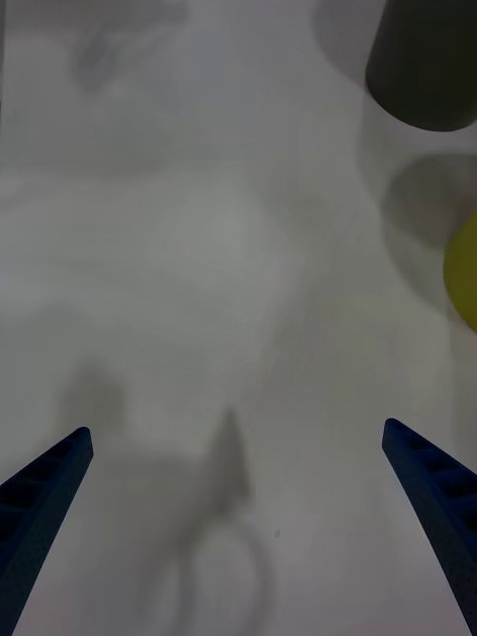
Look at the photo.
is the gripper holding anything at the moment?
no, nothing between its fingers
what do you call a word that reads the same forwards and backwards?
a palindrome
Estimate the distance from the camera to the spot at (x=259, y=101). In m, please.
About 0.473 meters from the camera.
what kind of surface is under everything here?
it's a plain, pale grayish-white surface with soft shadows and reflections on it.
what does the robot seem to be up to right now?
hovering with open jaws, task unclear
